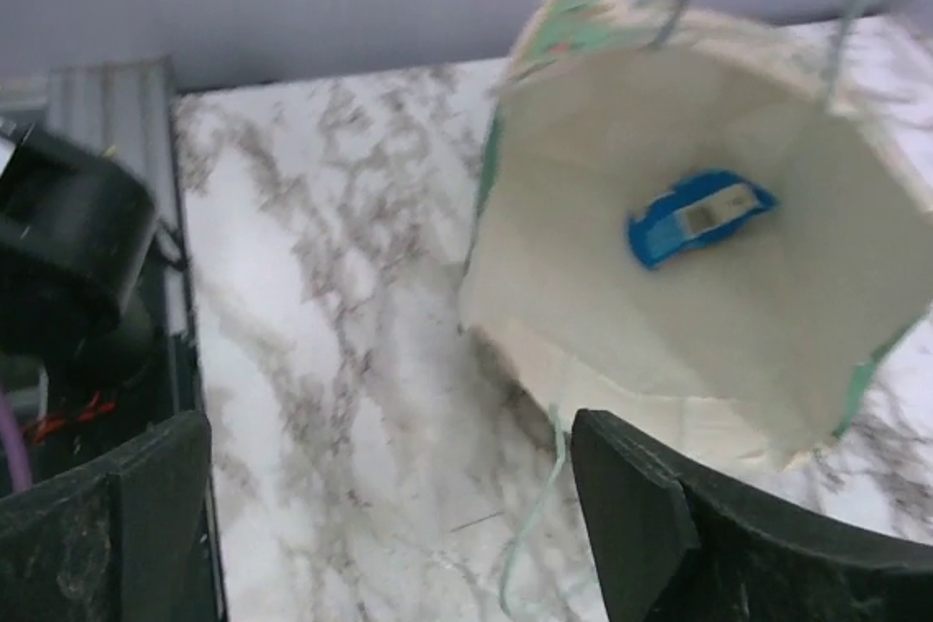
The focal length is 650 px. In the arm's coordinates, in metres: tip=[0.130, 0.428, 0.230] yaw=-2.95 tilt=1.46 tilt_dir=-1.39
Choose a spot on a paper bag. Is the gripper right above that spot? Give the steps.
Paper bag: at (736, 352)
Spot straight below the gripper: (378, 611)
Offset right in the picture ≈ 0.231 m
Offset up in the picture ≈ 0.157 m
Picture right, in the arm's axes = (cos(yaw), sin(yaw)) = (cos(-2.95), sin(-2.95)) = (-0.982, -0.190)
Picture up, in the arm's axes = (-sin(yaw), cos(yaw)) = (0.190, -0.982)
Move = offset right * picture right + offset up * picture up = 0.231 * (-0.982, -0.190) + 0.157 * (0.190, -0.982) = (-0.197, -0.198) m
New position = tip + move = (0.130, 0.428) + (-0.197, -0.198) = (-0.067, 0.230) m
Length of the move = sqrt((-0.197)^2 + (-0.198)^2) = 0.279 m
Lined up (within 0.02 m)? 0.279 >= 0.02, so no
